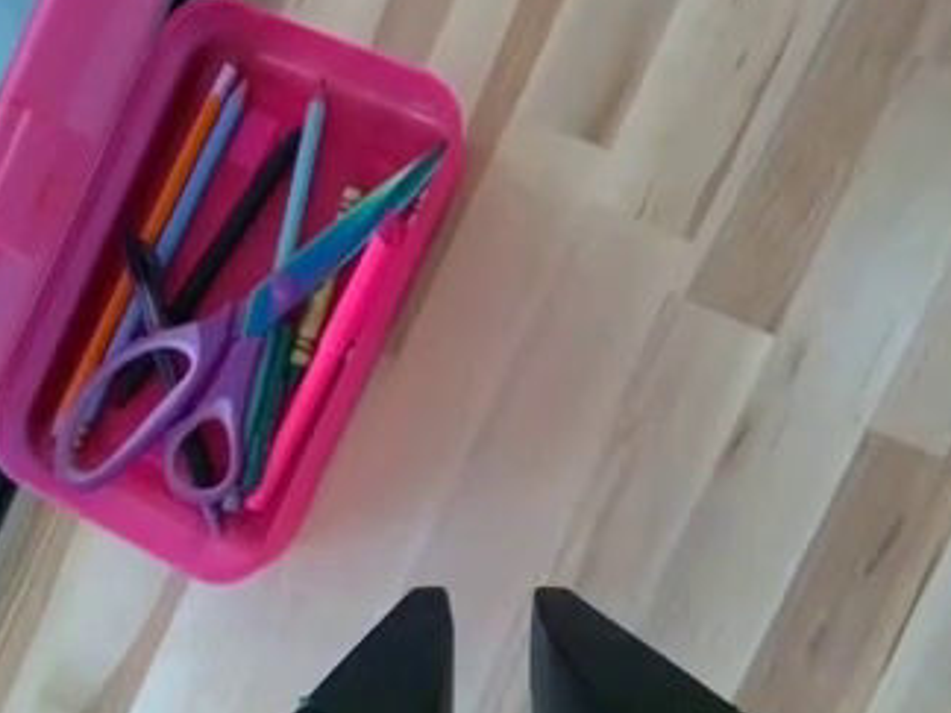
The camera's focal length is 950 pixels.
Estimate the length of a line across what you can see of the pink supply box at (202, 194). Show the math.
True size ≈ 22.5 cm
Opposite edges: (65, 508), (279, 19)
Size in the image = √((279 - 65)² + (508 - 19)²) = 534 px
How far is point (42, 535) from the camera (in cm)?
43.6
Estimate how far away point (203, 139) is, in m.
0.422
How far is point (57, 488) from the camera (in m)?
0.400
